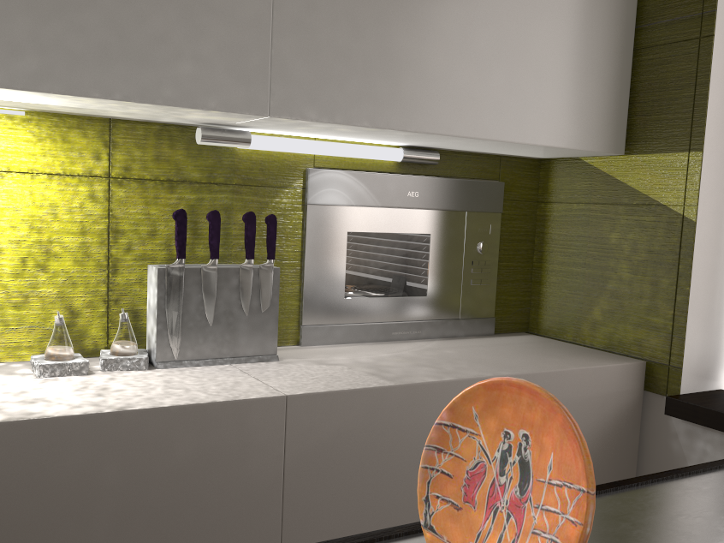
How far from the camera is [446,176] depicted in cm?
220

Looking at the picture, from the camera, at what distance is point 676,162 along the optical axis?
1.98 metres

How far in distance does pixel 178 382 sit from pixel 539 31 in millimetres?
1205

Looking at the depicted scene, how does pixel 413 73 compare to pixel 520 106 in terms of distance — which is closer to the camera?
pixel 413 73

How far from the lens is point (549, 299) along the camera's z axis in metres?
2.35

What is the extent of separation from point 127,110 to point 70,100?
0.48ft

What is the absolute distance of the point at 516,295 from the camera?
2.39 meters

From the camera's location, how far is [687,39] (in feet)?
6.41

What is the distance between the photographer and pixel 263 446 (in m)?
1.46

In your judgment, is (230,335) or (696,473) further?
(230,335)

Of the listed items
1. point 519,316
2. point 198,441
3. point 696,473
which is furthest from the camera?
point 519,316

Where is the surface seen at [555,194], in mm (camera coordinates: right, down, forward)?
(589, -233, 2332)

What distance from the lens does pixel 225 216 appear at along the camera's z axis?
1867 mm

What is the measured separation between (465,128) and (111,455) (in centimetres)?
107

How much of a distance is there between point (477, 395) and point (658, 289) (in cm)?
152

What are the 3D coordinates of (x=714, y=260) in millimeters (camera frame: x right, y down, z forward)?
(907, -27, 1982)

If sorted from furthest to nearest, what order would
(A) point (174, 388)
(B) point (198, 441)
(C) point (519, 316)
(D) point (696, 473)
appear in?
(C) point (519, 316) → (A) point (174, 388) → (B) point (198, 441) → (D) point (696, 473)

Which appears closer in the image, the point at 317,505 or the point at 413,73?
the point at 317,505

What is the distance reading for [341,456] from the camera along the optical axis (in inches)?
61.4

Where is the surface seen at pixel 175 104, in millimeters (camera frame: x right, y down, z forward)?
(-354, -318, 1443)

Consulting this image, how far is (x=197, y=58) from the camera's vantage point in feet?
4.78

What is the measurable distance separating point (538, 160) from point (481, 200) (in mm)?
269

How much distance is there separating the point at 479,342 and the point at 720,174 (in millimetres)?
766
